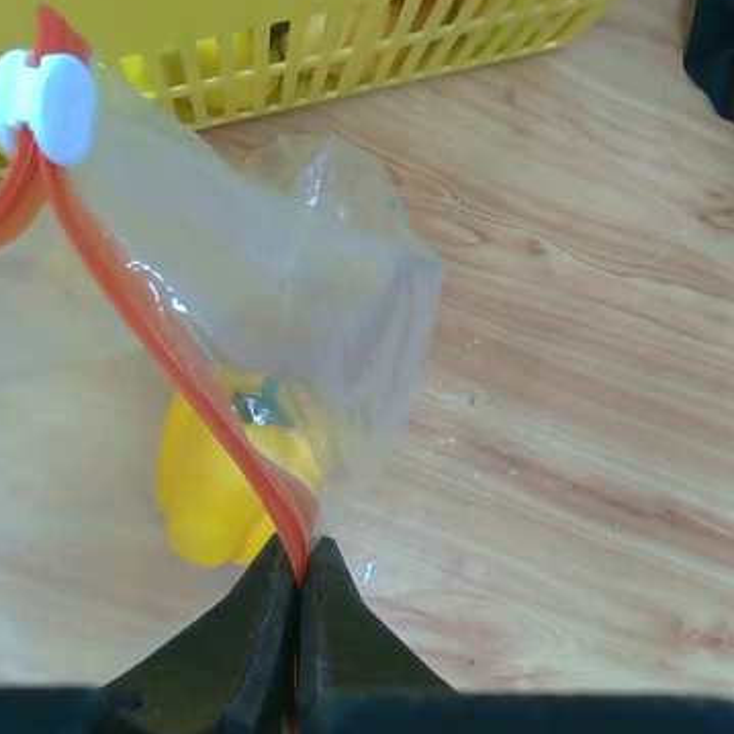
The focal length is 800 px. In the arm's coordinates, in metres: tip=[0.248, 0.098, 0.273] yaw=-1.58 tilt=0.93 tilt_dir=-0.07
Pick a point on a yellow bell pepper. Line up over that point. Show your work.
Yellow bell pepper: pixel (217, 524)
Where the gripper would land: (277, 522)
Gap right in the image ≈ -0.027 m
Gap up in the image ≈ 0.001 m
Image right, in the arm's axes = (cos(yaw), sin(yaw)) = (cos(-1.58), sin(-1.58)) = (-0.009, -1.000)
Image up, in the arm's axes = (-sin(yaw), cos(yaw)) = (1.000, -0.009)
Move = gap right · image right + gap up · image up = -0.027 · (-0.009, -1.000) + 0.001 · (1.000, -0.009) = (0.001, 0.027) m
Goal = tip + move = (0.248, 0.098) + (0.001, 0.027) = (0.249, 0.125) m
Distance to move = √(0.001² + 0.027²) = 0.027 m
Lined up before the move (within 0.02 m)? 0.027 ≥ 0.02, so no
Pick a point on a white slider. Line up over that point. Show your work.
White slider: pixel (50, 99)
Where the gripper would land: (277, 522)
Gap right in the image ≈ -0.038 m
Gap up in the image ≈ 0.066 m
Image right, in the arm's axes = (cos(yaw), sin(yaw)) = (cos(-1.58), sin(-1.58)) = (-0.009, -1.000)
Image up, in the arm's axes = (-sin(yaw), cos(yaw)) = (1.000, -0.009)
Move = gap right · image right + gap up · image up = -0.038 · (-0.009, -1.000) + 0.066 · (1.000, -0.009) = (0.066, 0.037) m
Goal = tip + move = (0.248, 0.098) + (0.066, 0.037) = (0.314, 0.135) m
Distance to move = √(0.066² + 0.037²) = 0.076 m
Lined up before the move (within 0.02 m)? 0.076 ≥ 0.02, so no
